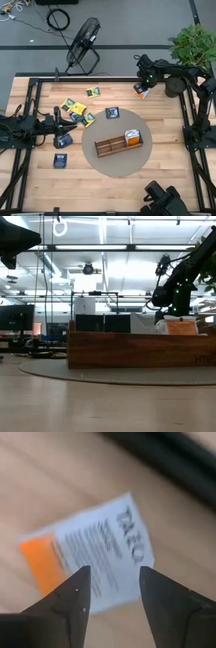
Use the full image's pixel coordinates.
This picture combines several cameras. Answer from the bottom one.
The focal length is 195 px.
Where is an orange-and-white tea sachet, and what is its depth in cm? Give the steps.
Pixel: (89, 554)
Edge pixels: (38, 584), (149, 539)
Size in the image = sqrt((149 - 38)^2 + (584 - 539)^2) = 120 px
Physical size: about 8.0 cm
Depth = focal length * physical size / size in the image = 195 * 8.0 / 120 = 13.0 cm
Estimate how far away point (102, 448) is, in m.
0.12
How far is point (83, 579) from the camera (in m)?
0.09
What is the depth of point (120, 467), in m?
0.12
